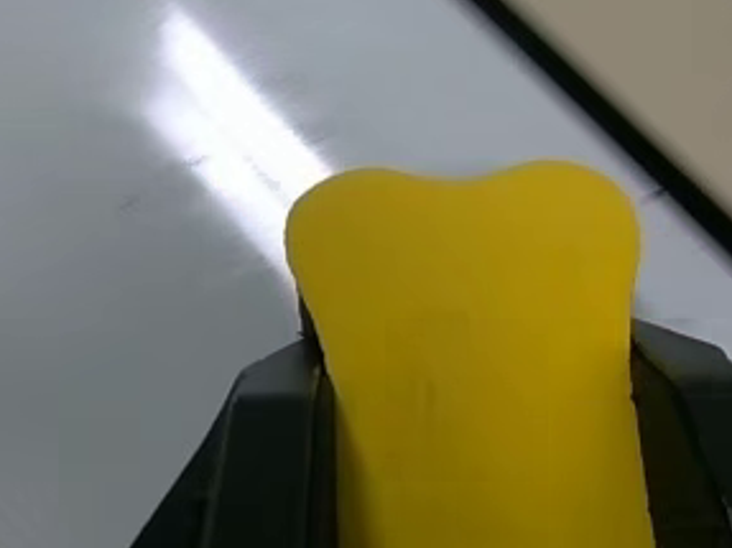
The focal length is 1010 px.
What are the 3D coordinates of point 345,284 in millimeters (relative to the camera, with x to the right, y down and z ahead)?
(-2, 1, 95)

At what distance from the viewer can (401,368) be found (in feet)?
0.294

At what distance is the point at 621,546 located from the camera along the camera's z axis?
83 millimetres

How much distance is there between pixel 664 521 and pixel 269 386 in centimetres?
3.5

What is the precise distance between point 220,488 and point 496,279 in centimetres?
3.6

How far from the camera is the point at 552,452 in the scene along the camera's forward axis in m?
0.086

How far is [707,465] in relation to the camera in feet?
0.241

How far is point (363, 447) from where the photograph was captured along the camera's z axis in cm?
8.6

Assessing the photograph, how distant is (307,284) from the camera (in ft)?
0.314

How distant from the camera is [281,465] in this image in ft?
0.244

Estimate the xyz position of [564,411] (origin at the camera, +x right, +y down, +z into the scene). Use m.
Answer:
(0.017, 0.012, 0.088)

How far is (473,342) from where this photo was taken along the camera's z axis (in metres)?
0.091

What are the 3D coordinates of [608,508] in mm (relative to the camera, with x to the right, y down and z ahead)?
(20, 20, 84)

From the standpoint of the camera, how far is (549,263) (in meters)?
0.097
